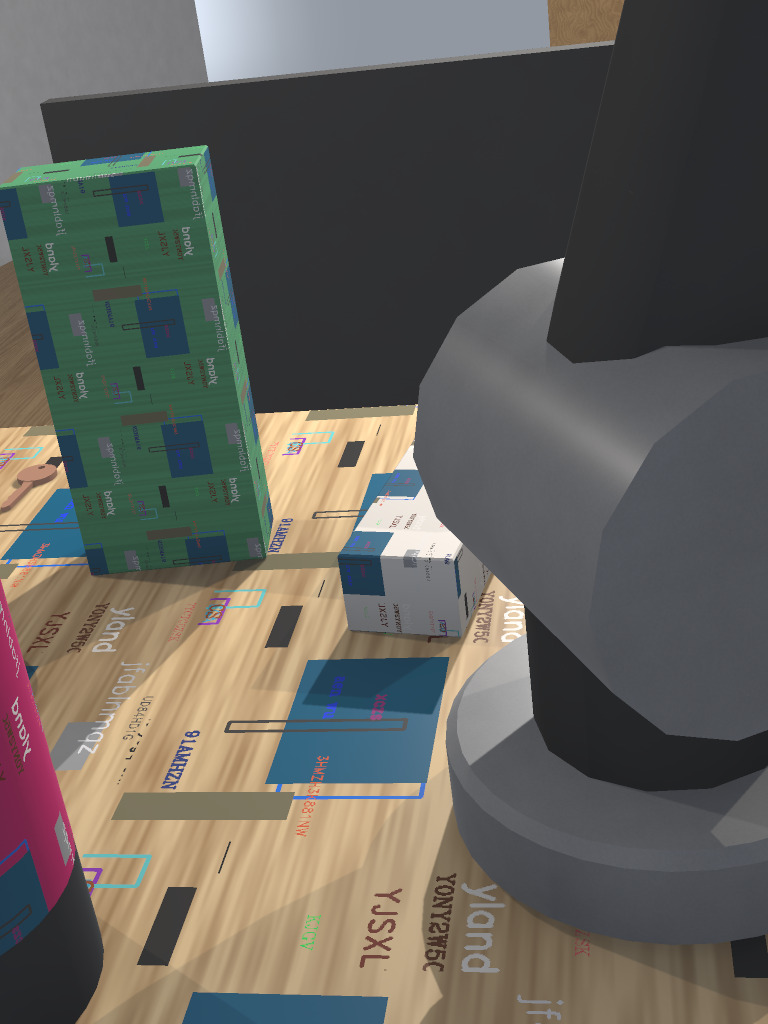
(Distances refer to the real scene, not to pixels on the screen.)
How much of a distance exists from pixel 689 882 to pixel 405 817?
0.366 ft

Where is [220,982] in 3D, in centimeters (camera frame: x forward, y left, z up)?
(39.4, 4.8, -13.8)

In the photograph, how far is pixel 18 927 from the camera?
0.36 meters

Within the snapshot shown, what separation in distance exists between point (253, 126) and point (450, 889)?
0.68 meters

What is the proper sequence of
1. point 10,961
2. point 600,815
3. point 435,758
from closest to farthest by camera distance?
point 10,961 < point 600,815 < point 435,758

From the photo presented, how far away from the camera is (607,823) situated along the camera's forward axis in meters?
0.38

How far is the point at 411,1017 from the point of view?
37.4cm

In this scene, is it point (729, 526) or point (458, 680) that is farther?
point (458, 680)

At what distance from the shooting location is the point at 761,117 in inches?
12.58

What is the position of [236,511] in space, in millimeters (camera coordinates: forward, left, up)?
(618, 68, 0)

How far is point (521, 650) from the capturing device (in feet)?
1.54

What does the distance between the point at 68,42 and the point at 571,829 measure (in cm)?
469.5

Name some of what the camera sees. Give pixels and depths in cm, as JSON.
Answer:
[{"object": "box", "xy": [141, 357], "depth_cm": 58.5}]

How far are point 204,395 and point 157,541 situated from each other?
78 millimetres

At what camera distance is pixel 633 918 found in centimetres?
38.0

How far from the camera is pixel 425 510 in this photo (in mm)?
572

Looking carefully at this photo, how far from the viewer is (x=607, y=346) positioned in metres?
0.35
